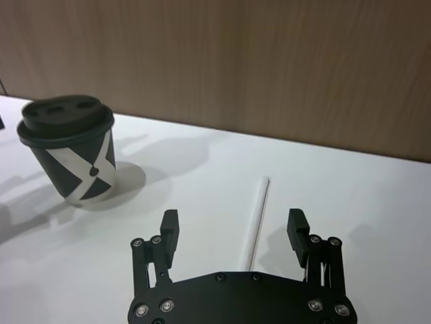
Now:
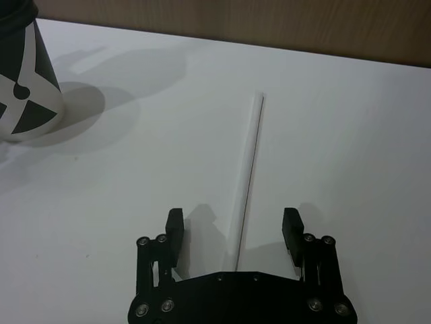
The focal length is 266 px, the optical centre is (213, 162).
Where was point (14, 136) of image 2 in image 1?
[80, 201]
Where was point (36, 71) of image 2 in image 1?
[105, 158]
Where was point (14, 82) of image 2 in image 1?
[91, 165]
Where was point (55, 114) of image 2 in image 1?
[110, 186]
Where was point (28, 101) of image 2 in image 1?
[96, 178]
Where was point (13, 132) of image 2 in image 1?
[80, 199]
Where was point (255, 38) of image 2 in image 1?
[265, 132]
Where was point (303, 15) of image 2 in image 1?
[301, 118]
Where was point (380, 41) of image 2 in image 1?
[364, 138]
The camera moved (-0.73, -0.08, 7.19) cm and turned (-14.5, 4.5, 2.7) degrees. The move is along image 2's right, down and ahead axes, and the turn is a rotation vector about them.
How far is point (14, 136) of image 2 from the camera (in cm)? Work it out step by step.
Match in image 1: (80, 201)
Lens distortion: small
With the camera's turn undone = (80, 201) rotated by (14.5, -4.5, -2.7) degrees = (54, 140)
Shift in x = 54 - 14 = 40 px
Pixels from centre = 54 - 213 = -159 px
Depth = (focal length * move right - pixels from centre * move ahead) / shift = (266 * (-0.73) - (-159) * 7.19) / 40 = (-194.18 - (-1143.21)) / 40 = 949.03 / 40 = 23.7 cm
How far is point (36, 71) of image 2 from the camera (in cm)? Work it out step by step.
Match in image 1: (105, 158)
Lens distortion: small
With the camera's turn undone = (105, 158) rotated by (14.5, -4.5, -2.7) degrees = (74, 94)
Shift in x = 74 - 36 = 38 px
Pixels from centre = 74 - 213 = -139 px
Depth = (focal length * move right - pixels from centre * move ahead) / shift = (266 * (-0.73) - (-139) * 7.19) / 38 = (-194.18 - (-999.41)) / 38 = 805.23 / 38 = 21.2 cm
